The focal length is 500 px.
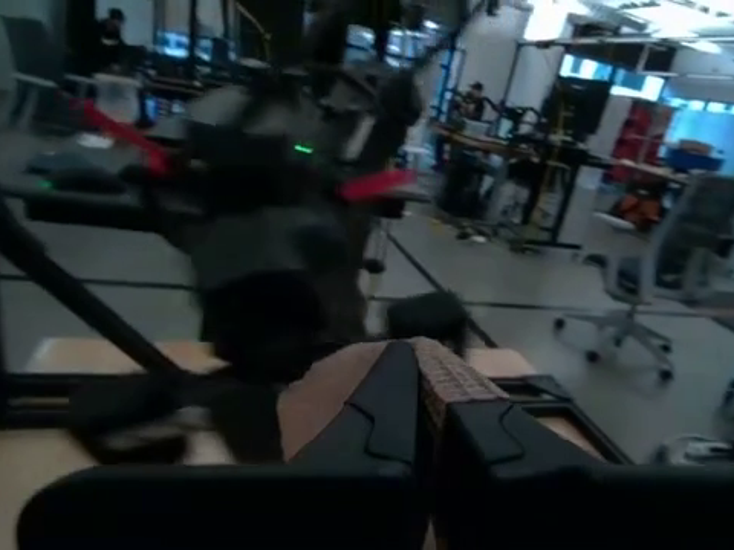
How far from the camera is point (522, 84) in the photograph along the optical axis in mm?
5249

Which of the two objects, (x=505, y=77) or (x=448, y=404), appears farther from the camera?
(x=505, y=77)

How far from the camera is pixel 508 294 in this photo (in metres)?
3.347

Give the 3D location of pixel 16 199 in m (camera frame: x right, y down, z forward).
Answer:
(-0.578, -0.125, 0.807)

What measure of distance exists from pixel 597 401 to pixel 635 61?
14.332ft

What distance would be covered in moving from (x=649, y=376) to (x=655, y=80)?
3.918 meters

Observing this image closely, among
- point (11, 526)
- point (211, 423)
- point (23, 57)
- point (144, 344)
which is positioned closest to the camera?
point (211, 423)

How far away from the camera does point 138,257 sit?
9.358 ft

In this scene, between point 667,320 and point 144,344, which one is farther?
point 667,320

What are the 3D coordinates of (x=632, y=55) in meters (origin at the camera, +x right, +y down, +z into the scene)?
(2.774, -2.297, 5.140)

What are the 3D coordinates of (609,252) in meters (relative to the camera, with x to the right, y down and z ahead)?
(1.327, -0.121, 2.703)

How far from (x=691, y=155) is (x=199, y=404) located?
5.990 metres

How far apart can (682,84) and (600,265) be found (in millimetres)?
3608

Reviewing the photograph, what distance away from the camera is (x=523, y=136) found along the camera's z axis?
4402mm

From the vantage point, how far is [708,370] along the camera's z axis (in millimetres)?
2800

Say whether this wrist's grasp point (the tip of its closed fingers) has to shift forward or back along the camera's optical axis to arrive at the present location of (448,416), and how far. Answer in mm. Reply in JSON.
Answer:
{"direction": "back", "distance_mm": 37}

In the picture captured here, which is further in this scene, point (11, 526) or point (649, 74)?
point (649, 74)

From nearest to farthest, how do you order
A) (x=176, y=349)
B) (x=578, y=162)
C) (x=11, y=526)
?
(x=11, y=526) < (x=176, y=349) < (x=578, y=162)

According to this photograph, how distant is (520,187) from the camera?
464.6 centimetres

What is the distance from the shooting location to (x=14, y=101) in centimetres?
321.6

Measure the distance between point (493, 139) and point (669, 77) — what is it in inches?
81.78

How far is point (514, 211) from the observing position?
4727 mm

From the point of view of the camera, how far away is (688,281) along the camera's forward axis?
2518mm

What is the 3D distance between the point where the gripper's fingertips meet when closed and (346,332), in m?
0.143

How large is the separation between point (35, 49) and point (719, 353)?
476.0 cm

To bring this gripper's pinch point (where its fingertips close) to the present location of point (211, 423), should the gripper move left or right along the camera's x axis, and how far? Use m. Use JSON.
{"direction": "left", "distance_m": 0.081}

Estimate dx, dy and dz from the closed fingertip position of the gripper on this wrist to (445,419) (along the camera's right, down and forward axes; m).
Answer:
(0.001, 0.003, -0.035)
